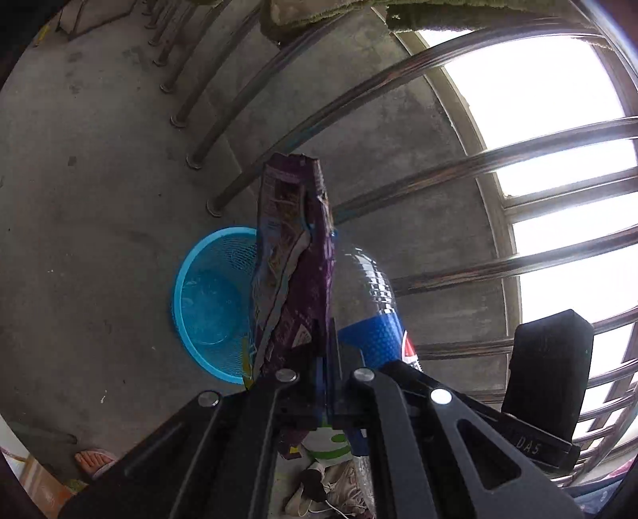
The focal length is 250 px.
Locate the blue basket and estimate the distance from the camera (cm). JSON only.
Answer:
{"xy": [207, 296], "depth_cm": 50.9}

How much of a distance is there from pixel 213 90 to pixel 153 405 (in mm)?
864

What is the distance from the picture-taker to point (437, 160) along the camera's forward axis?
0.374 metres

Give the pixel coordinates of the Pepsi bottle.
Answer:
(371, 315)

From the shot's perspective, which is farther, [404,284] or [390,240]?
[390,240]

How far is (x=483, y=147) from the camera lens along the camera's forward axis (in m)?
0.337

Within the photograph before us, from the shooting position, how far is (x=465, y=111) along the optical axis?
322 millimetres

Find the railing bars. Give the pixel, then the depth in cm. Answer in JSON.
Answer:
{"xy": [255, 168], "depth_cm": 42.5}

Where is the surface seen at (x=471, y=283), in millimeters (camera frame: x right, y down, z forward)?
(222, 22, 308)

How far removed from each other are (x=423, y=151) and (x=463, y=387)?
632 millimetres

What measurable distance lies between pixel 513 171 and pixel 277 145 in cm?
46.1

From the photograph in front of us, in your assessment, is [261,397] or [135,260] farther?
[135,260]

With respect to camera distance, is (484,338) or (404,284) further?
(484,338)

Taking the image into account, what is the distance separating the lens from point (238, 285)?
1.796ft

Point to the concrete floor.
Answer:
(79,247)

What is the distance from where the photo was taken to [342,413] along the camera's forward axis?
65mm

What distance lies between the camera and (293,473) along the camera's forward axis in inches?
21.85

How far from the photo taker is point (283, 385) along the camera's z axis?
0.073 meters

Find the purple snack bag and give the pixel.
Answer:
(295,255)

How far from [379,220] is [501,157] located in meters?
0.303

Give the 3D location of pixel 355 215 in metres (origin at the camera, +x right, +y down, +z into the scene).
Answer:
(0.056, -0.082, 0.370)

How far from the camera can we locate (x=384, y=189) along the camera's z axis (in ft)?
1.063
